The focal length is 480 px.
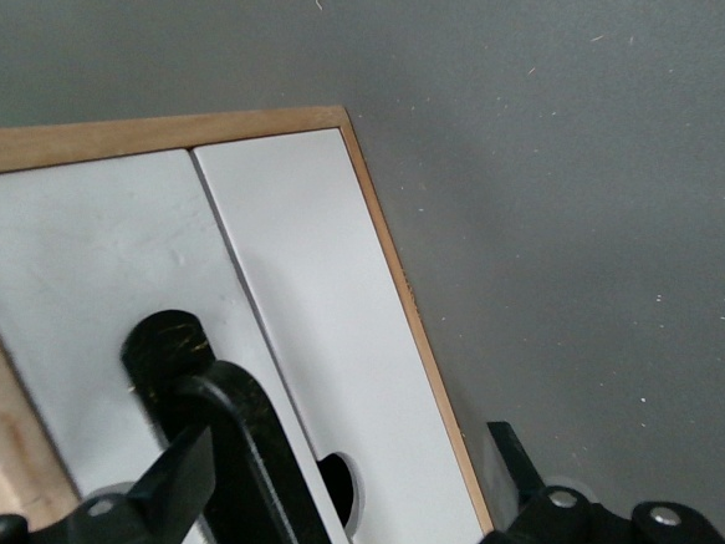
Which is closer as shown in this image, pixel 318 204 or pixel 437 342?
pixel 318 204

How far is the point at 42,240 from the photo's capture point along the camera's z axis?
133mm

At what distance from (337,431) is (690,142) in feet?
0.617

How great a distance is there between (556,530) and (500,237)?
0.169 meters

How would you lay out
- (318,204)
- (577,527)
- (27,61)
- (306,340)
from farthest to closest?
(27,61)
(318,204)
(306,340)
(577,527)

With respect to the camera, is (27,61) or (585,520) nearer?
(585,520)

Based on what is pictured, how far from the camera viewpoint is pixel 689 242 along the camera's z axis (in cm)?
20.0

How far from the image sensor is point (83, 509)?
0.107m

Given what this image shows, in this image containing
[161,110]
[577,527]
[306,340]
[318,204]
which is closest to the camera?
[577,527]

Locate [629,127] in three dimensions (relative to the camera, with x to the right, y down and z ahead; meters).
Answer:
(0.114, -0.061, 0.200)

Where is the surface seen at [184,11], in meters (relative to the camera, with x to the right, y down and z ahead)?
(-0.113, -0.166, 0.311)

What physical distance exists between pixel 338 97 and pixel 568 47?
0.399 feet

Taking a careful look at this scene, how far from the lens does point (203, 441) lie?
0.146m

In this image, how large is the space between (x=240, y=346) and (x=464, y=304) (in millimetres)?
136

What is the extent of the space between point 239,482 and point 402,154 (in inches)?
7.12

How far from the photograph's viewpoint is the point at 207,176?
180mm

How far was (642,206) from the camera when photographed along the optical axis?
0.206 m

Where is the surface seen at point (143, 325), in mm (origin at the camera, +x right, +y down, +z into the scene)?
(-67, 16, 149)

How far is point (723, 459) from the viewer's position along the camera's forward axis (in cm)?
21.9

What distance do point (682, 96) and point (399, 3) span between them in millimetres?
135

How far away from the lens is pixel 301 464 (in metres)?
0.182

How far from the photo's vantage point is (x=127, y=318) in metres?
0.146

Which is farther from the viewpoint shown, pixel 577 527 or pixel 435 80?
pixel 435 80
